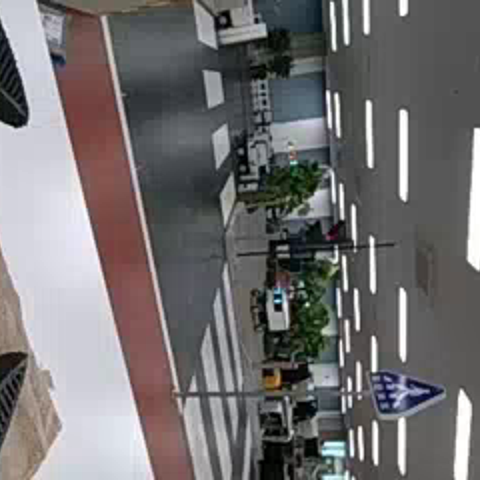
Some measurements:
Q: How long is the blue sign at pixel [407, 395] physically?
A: 48.3 cm
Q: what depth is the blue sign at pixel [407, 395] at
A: 306.7 cm
